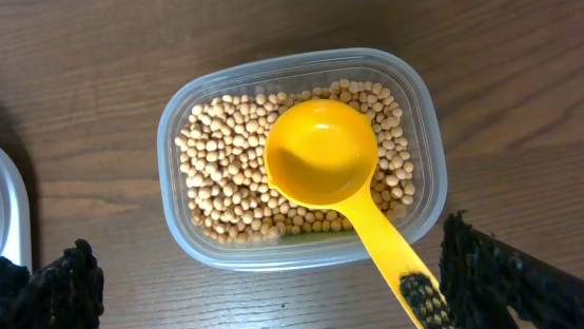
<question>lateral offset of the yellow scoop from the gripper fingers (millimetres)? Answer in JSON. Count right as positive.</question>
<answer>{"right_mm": 38}</answer>
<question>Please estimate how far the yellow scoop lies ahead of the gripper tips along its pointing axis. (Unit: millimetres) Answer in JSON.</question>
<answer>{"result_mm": 119}</answer>
